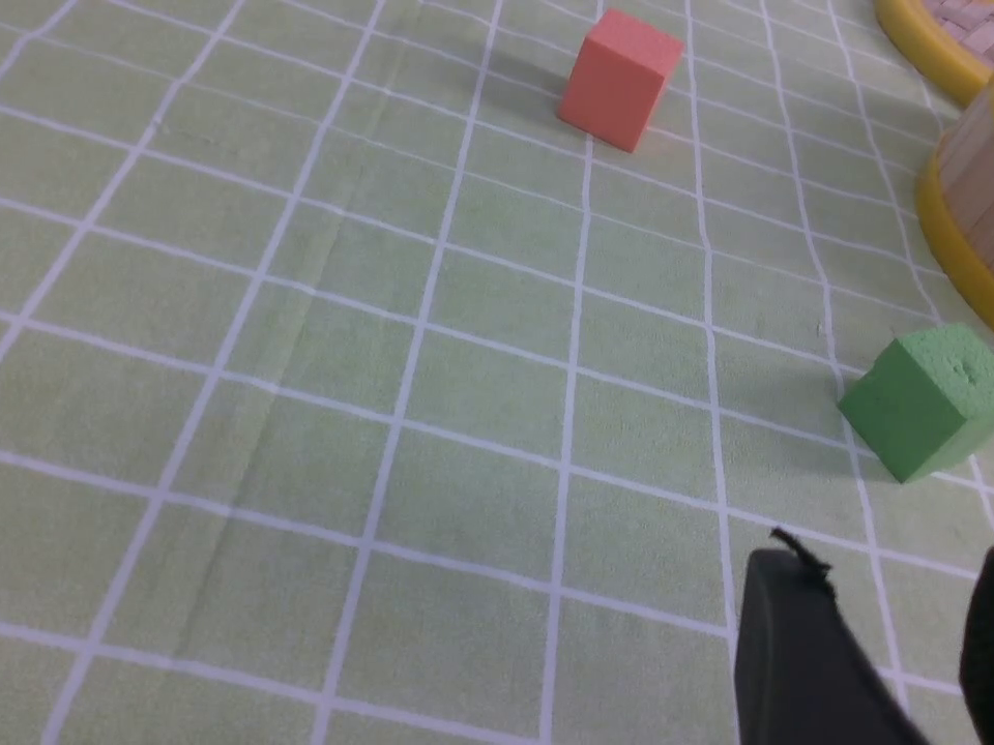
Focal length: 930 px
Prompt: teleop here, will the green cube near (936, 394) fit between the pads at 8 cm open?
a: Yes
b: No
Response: a

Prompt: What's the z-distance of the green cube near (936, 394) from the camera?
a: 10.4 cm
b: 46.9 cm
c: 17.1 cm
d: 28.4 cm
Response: d

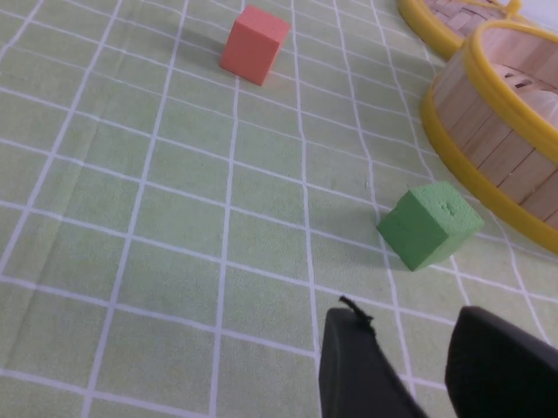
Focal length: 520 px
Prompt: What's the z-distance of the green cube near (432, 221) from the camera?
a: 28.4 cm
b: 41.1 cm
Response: a

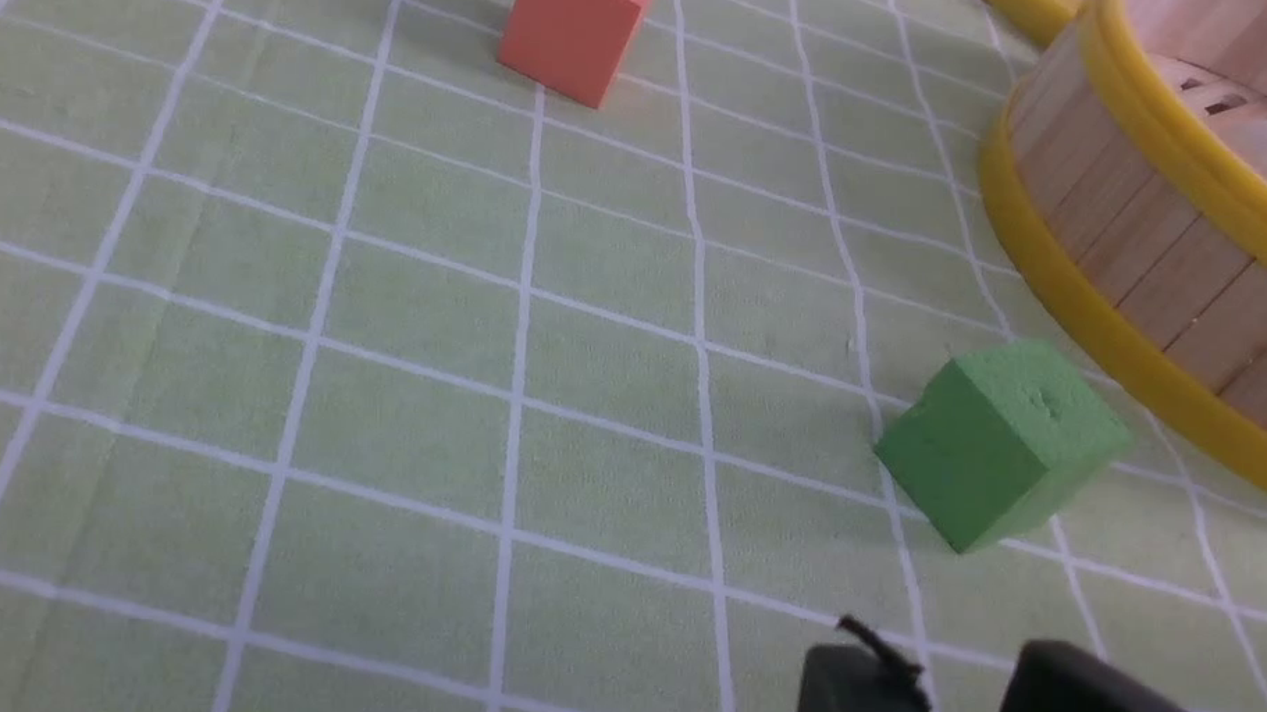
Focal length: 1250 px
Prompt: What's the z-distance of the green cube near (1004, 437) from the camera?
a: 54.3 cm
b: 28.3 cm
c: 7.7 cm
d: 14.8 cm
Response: b

